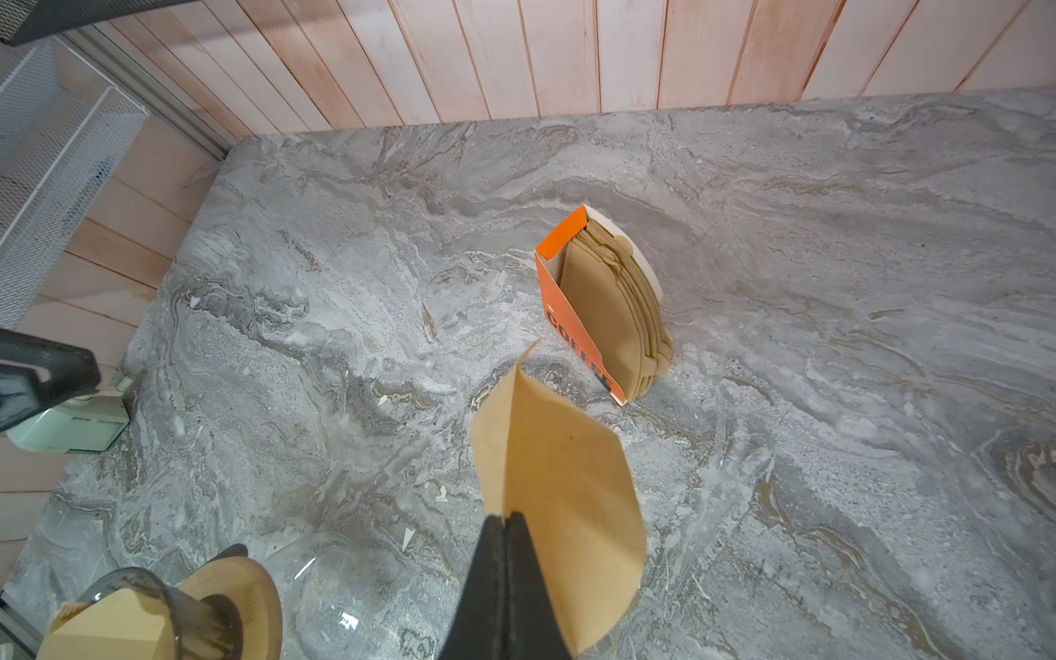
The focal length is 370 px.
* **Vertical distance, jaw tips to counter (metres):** 0.253
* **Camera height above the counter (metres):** 0.354
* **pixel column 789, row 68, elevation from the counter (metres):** 0.033
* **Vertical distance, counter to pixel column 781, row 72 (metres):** 0.030
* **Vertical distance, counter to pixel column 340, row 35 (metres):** 0.124
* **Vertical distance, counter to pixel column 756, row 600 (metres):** 0.000
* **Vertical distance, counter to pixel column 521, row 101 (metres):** 0.021
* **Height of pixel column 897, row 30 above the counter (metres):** 0.056
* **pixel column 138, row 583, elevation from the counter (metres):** 0.179
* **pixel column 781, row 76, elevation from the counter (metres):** 0.026
